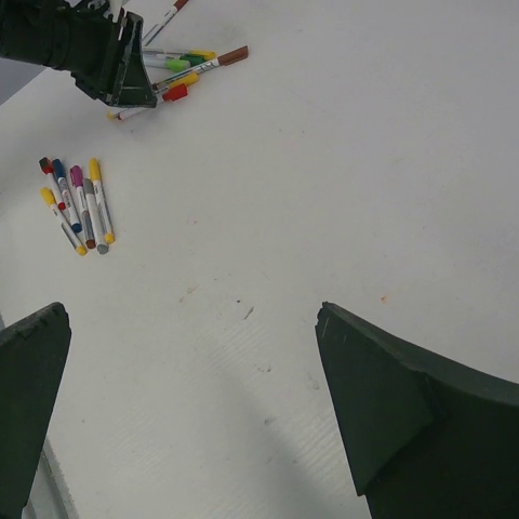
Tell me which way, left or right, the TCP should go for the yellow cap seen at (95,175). left
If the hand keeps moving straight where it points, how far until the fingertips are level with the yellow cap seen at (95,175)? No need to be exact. 35 cm
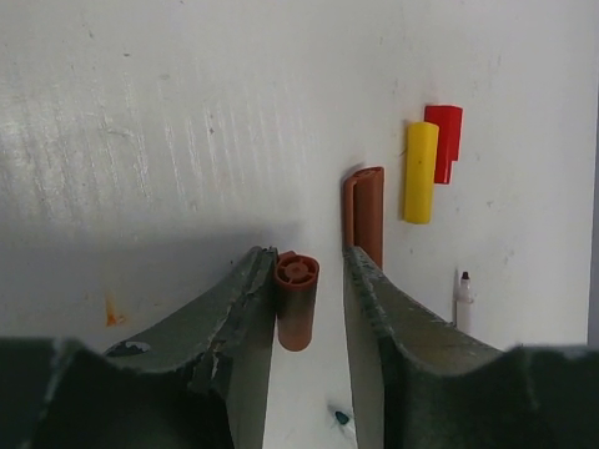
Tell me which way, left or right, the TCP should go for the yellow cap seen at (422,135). right
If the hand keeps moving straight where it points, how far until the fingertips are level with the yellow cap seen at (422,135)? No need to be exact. 6 cm
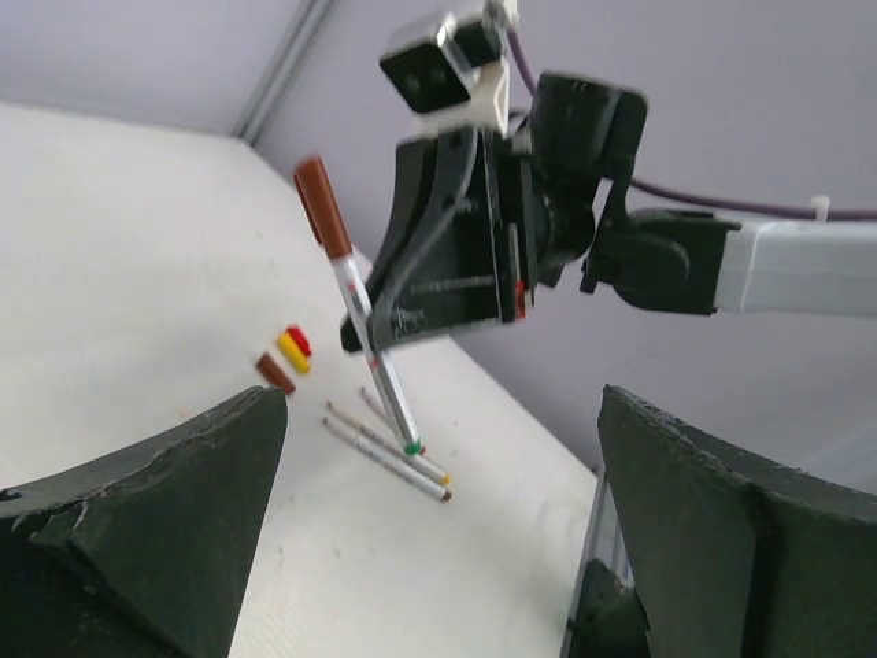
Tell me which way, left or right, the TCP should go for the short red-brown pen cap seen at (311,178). left
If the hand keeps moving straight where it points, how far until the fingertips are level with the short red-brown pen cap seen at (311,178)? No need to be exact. 10 cm
